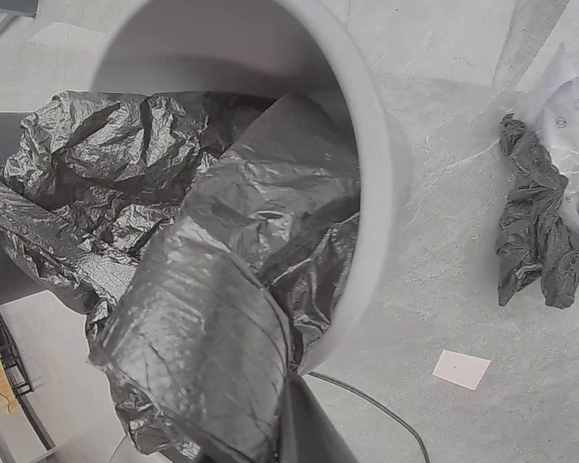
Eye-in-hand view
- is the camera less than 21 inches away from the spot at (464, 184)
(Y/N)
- Y.
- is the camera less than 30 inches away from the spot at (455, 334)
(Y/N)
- Y.
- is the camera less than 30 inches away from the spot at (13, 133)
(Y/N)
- Y.
